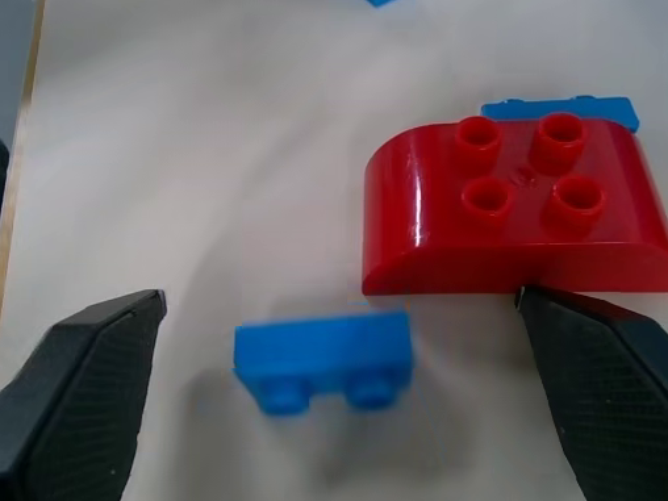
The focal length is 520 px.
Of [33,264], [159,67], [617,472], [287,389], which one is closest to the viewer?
[617,472]

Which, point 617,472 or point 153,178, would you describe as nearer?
point 617,472

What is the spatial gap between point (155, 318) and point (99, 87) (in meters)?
0.096

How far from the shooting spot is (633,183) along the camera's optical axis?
0.093 m

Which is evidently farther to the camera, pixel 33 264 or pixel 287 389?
pixel 33 264

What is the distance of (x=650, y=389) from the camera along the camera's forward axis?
0.210ft

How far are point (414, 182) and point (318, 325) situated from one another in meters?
0.032

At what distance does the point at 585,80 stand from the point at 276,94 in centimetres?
7.9

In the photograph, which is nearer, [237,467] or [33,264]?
[237,467]

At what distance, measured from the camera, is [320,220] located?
11.8cm

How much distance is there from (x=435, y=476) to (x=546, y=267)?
42 mm

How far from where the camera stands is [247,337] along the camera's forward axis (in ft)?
0.289

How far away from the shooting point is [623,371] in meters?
0.068

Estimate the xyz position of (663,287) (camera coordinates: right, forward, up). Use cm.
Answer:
(6.1, 9.8, -0.7)

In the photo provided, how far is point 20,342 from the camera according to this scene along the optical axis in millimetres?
107

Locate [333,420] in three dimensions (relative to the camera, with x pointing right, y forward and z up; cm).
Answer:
(0.0, 9.6, -3.1)

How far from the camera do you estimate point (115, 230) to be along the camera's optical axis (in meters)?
0.122

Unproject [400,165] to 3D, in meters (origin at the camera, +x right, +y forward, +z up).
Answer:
(0.013, 0.102, 0.017)

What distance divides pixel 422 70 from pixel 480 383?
8.6cm

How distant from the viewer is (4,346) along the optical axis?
4.22 inches

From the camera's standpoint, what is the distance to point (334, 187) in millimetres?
122

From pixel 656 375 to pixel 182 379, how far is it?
8.0 cm

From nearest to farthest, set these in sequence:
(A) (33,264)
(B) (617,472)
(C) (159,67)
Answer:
(B) (617,472) < (A) (33,264) < (C) (159,67)
